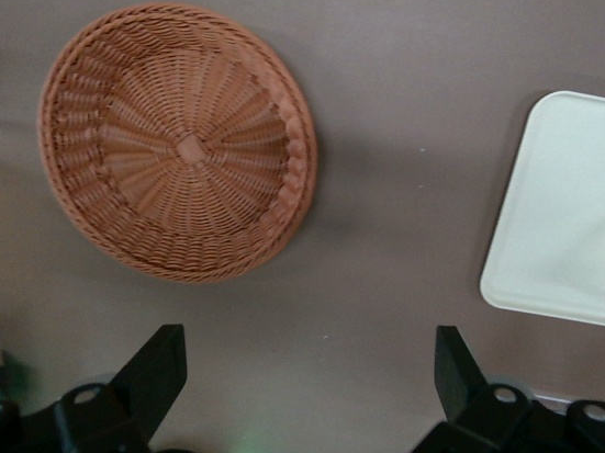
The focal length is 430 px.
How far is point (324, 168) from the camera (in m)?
0.495
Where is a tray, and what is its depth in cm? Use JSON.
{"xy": [561, 222], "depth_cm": 49.9}
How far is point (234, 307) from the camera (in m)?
0.557
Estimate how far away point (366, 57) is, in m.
0.457
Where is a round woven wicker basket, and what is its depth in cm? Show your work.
Pixel: (177, 140)
Edge pixels: (40, 143), (316, 143)
Apparent span = 316 - 40 = 276 px
Physical span ≈ 29.3 cm
Depth = focal length * physical span / apparent span = 430 * 29.3 / 276 = 45.6 cm
